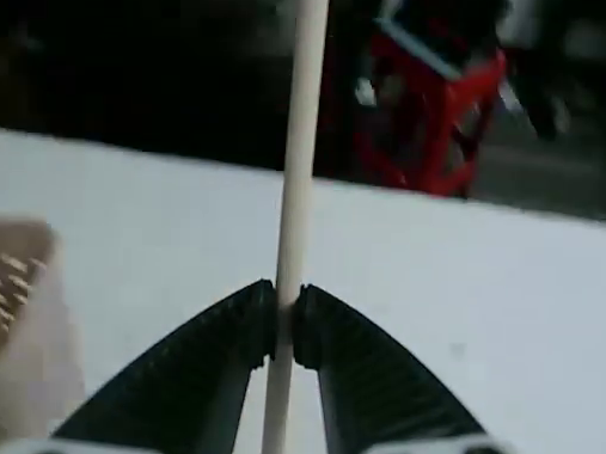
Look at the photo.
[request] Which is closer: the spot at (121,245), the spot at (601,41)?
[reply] The spot at (121,245) is closer.
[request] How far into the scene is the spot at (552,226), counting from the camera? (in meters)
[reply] It's about 0.501 metres away.
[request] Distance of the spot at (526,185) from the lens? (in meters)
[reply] It's 1.569 metres away.
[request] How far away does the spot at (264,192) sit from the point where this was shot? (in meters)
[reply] It's 0.462 metres away.
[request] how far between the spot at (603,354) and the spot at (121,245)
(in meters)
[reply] I get 0.379 metres.
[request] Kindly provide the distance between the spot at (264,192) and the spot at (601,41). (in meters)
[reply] It comes to 1.555 metres.
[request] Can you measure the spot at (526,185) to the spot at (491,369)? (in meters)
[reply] roughly 1.300 metres
